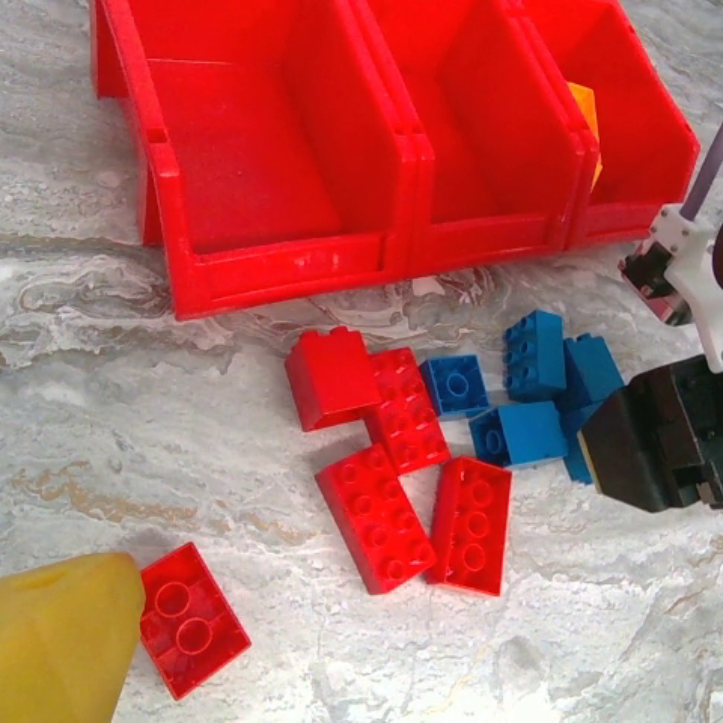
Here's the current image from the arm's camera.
<question>If the picture were mirrored horizontally, on which side of the red lego seen at x=470, y=518 would the red plastic brick seen at x=193, y=633 show up, left or right?
1: left
2: right</question>
<answer>2</answer>
<question>Were this image turned on its side counterclockwise, would the red plastic brick seen at x=193, y=633 be shown above or below the red lego seen at x=470, y=518?
1: above
2: below</question>
<answer>2</answer>
